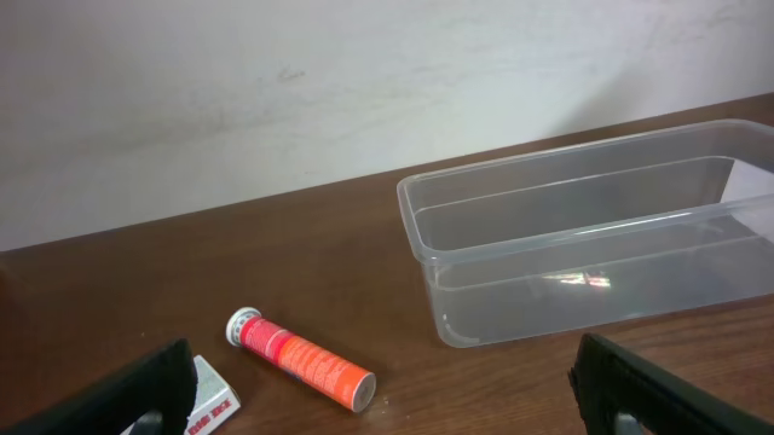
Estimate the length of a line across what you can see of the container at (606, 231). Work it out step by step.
True span ~ 14.8 cm
Edge pixels: (582, 145), (614, 320)
Span in pixels = sqrt((614 - 582)**2 + (320 - 145)**2) = 178 px
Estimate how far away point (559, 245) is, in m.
0.25
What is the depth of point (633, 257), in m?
0.26
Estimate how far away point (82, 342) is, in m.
0.38
